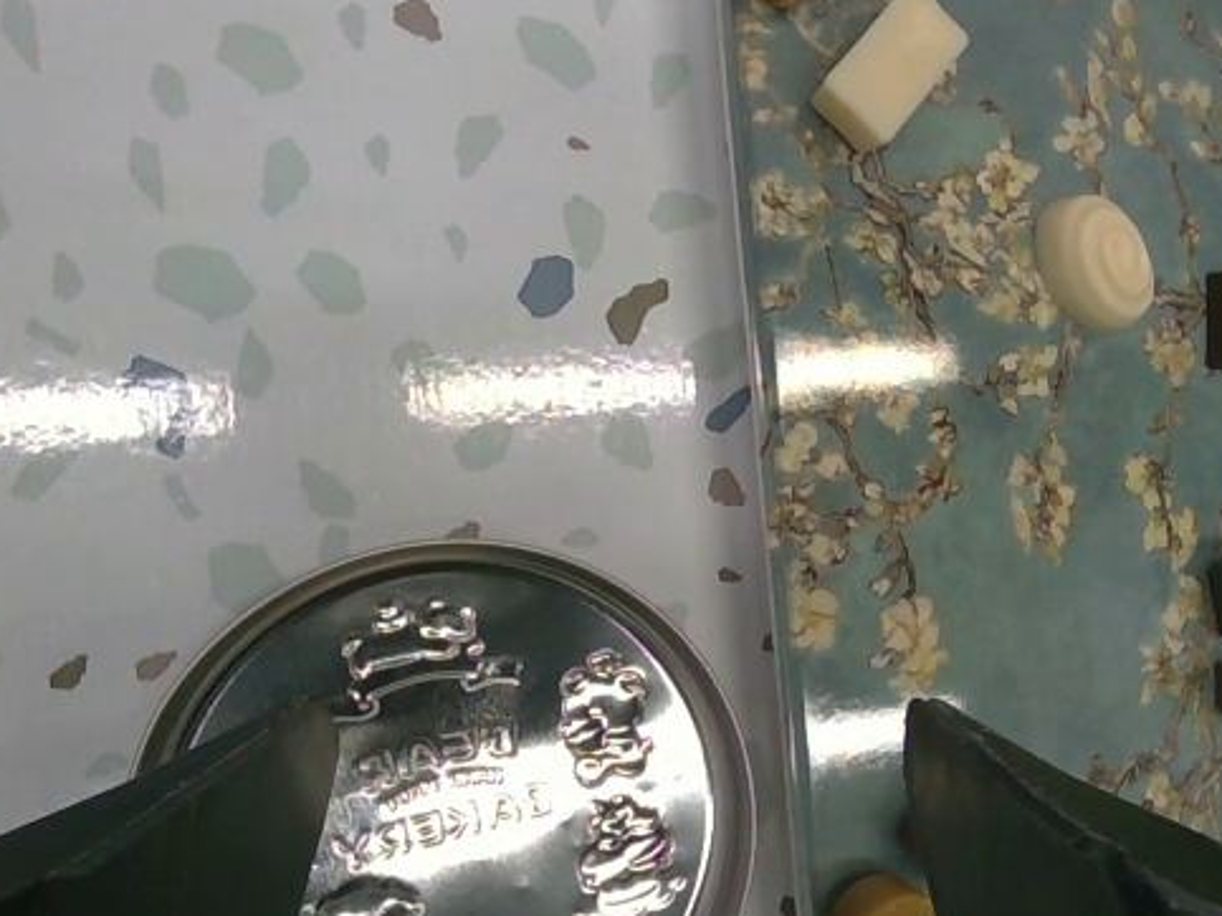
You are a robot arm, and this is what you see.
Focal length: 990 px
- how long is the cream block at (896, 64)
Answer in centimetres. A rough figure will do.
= 4
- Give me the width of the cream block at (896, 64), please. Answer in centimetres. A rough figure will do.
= 2
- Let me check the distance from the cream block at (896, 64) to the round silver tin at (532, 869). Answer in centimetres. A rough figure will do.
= 21
